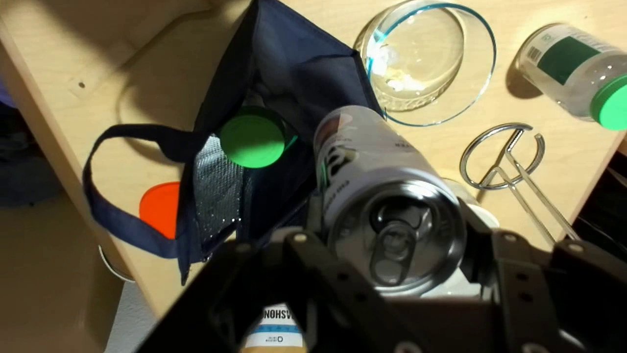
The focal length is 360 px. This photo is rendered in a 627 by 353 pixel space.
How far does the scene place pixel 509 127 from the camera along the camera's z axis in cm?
56.7

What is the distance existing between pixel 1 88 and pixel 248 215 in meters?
0.60

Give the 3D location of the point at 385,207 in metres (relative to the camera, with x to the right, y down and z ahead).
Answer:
(0.028, 0.012, 0.144)

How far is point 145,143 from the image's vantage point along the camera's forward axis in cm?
54.9

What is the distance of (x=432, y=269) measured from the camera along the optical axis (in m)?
0.15

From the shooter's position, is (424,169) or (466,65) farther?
(466,65)

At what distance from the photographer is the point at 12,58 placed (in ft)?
1.51

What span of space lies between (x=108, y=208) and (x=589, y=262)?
0.35 metres

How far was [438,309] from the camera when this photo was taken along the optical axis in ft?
0.30

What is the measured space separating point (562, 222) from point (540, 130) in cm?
18.2

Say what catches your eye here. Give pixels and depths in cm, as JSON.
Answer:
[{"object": "can", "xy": [365, 147], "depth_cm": 17.2}, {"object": "metal stand", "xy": [502, 156], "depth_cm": 60.8}, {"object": "green-lidded container", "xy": [253, 139], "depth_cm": 32.4}, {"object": "bag", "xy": [294, 54], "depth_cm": 39.7}]

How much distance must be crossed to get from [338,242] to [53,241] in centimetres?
91.9

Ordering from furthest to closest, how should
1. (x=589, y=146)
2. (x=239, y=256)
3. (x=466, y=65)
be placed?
1. (x=589, y=146)
2. (x=466, y=65)
3. (x=239, y=256)

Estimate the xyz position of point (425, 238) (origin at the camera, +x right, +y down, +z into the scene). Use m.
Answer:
(0.045, 0.025, 0.147)

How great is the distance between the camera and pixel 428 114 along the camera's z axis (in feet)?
1.78

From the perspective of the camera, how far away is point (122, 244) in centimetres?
69.0

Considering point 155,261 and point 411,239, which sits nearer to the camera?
point 411,239

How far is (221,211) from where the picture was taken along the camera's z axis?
0.39 meters
